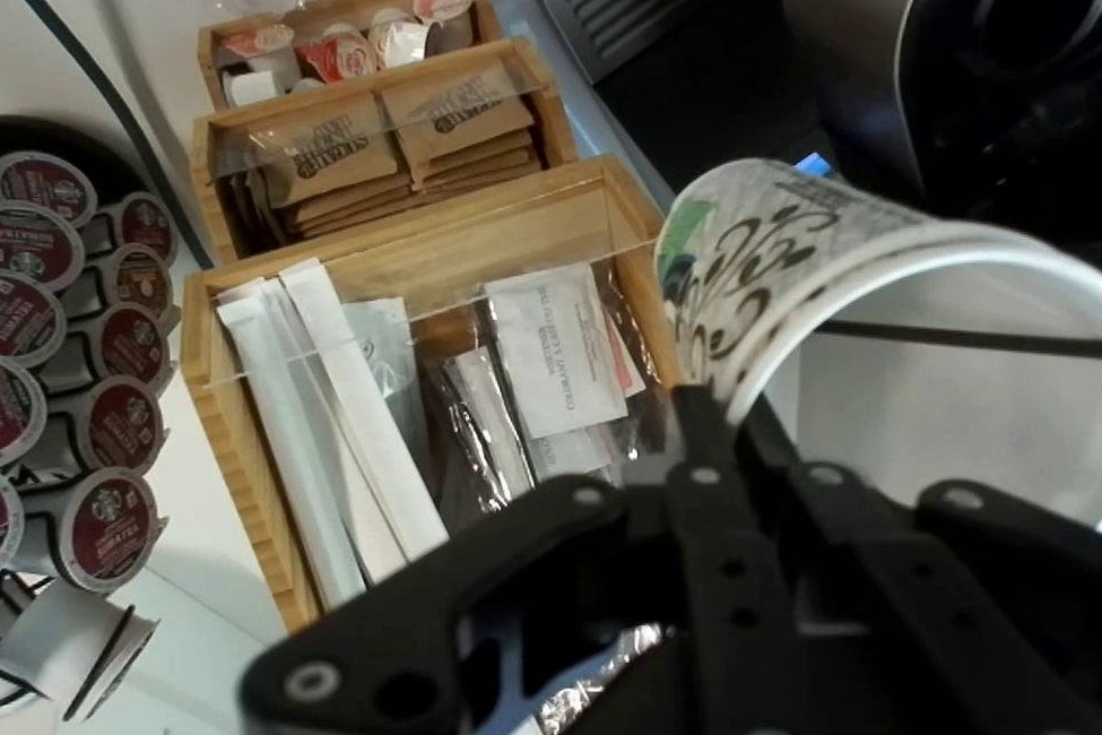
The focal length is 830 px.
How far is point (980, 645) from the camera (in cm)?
8.5
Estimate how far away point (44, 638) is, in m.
0.327
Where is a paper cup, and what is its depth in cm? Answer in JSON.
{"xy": [71, 647], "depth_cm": 32.8}
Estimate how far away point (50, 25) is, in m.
0.448
